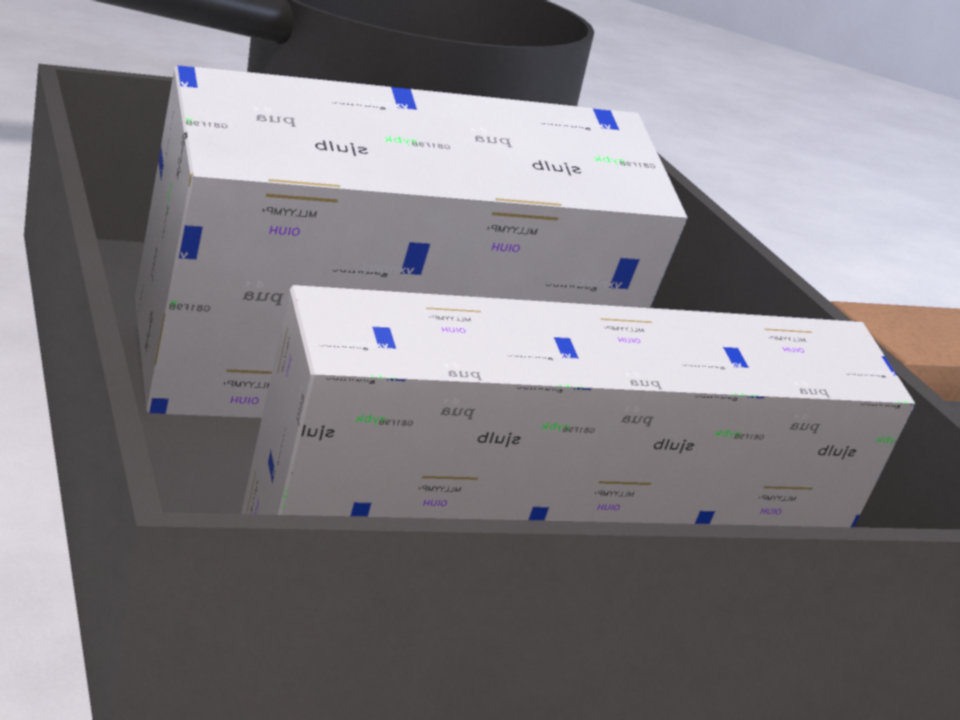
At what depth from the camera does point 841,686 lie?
1.534ft

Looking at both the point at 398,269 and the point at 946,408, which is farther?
the point at 398,269

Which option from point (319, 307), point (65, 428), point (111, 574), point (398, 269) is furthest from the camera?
point (398, 269)

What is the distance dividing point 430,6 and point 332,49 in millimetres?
161

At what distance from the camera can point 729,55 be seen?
1370 mm

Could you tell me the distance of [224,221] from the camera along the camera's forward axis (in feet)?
1.824

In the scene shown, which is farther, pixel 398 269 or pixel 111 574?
pixel 398 269

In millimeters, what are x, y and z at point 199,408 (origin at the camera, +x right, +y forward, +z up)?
(-97, 609, -17)

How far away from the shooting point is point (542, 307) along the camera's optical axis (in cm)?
49.1

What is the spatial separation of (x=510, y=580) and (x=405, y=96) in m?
0.235

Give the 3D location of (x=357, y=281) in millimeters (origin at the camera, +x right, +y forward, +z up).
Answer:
(-41, 585, 26)

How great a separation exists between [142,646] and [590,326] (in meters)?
0.157

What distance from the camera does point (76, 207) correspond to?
57.0 cm

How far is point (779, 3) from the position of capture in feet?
4.707

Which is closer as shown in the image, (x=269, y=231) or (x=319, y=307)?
(x=319, y=307)

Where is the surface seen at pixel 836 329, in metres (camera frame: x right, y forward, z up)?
(0.105, 0.519, 0.009)

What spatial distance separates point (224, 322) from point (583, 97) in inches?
24.12

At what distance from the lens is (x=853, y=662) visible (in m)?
0.465

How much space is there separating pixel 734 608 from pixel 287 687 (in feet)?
0.376

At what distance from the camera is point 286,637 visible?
41.3cm

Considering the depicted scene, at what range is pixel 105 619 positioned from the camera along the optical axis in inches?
16.99

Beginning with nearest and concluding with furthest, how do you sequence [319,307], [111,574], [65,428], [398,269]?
[111,574] → [319,307] → [65,428] → [398,269]

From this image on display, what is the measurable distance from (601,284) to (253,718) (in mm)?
240
